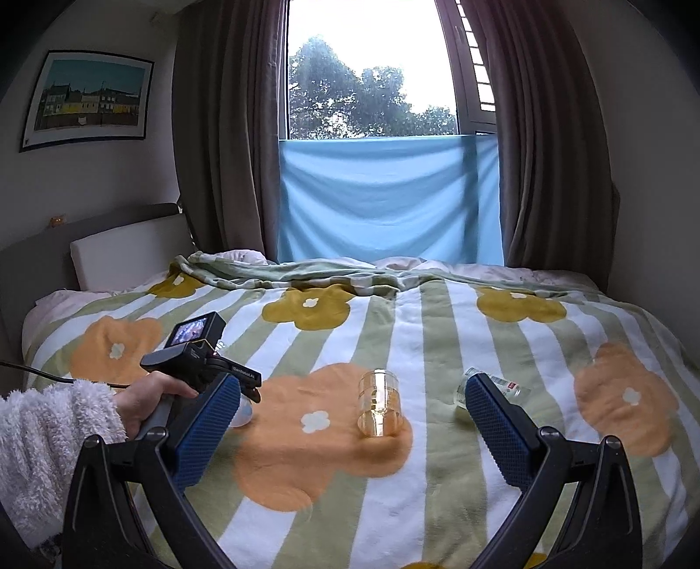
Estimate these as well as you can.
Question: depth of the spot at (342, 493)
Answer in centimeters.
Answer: 23.8

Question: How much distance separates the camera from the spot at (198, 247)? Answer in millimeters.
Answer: 1151

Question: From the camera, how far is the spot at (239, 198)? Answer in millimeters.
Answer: 1019

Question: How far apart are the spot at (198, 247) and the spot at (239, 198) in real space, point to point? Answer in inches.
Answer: 13.7

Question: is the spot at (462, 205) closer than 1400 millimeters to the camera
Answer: Yes.

